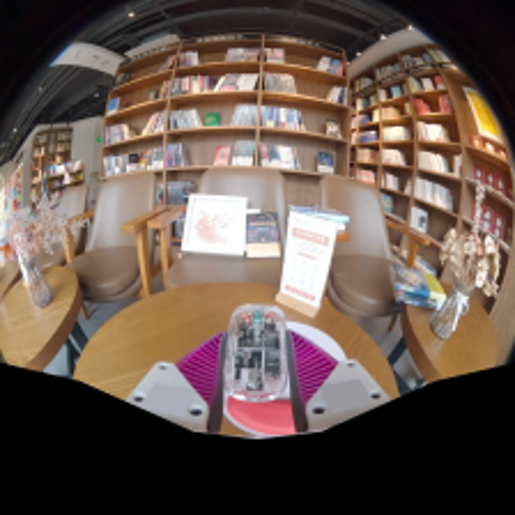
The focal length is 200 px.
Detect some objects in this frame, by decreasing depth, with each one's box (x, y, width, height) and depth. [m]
- dark book: [317, 152, 19, 23]; 1.797 m
- brown leather chair: [149, 168, 136, 119]; 1.020 m
- white framed picture: [182, 193, 66, 62]; 0.954 m
- dark book: [246, 212, 34, 46]; 0.947 m
- brown leather chair: [320, 175, 110, 142]; 0.853 m
- brown leather chair: [69, 172, 97, 131]; 0.774 m
- white sign with wooden base: [276, 212, 60, 105]; 0.406 m
- wooden side table: [74, 283, 324, 117]; 0.377 m

